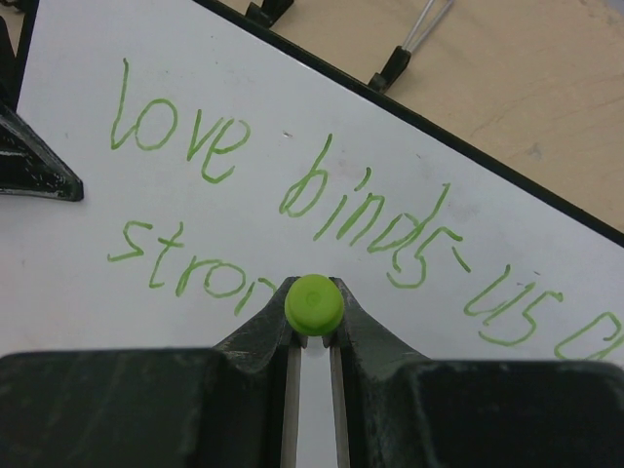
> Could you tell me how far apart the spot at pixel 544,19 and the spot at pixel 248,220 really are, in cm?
39.9
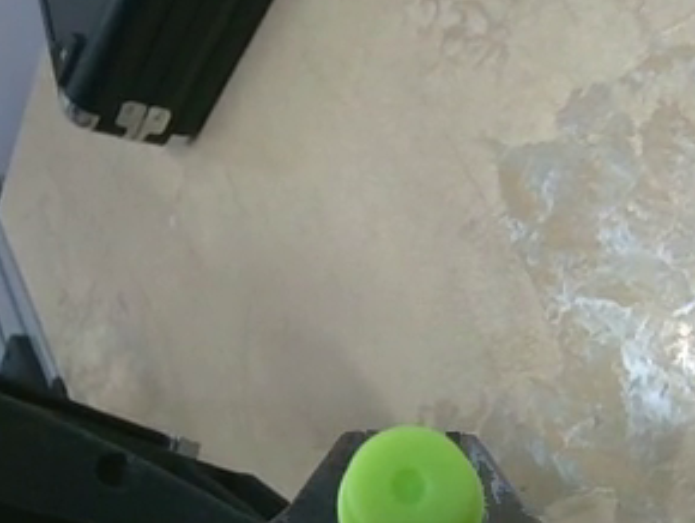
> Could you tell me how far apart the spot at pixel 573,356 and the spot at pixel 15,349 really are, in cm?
45.7
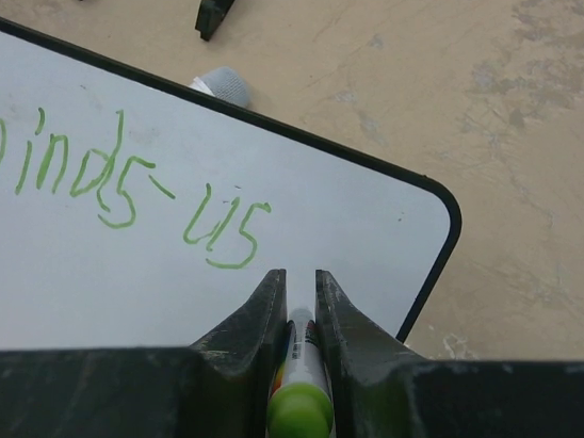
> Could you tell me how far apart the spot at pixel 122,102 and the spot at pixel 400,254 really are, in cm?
16.5
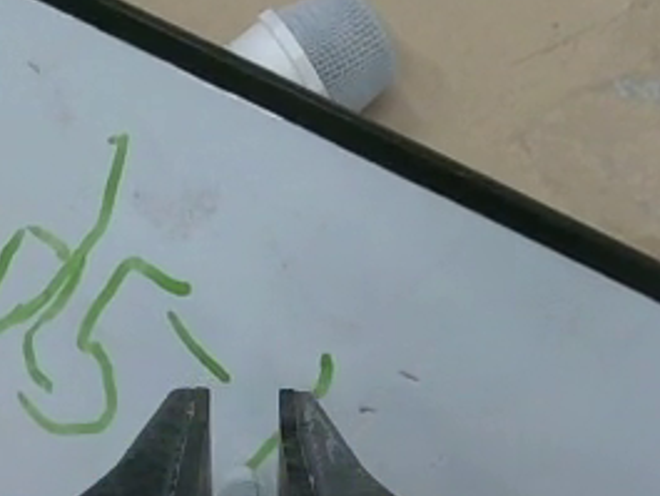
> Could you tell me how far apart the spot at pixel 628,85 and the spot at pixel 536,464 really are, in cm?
21.8
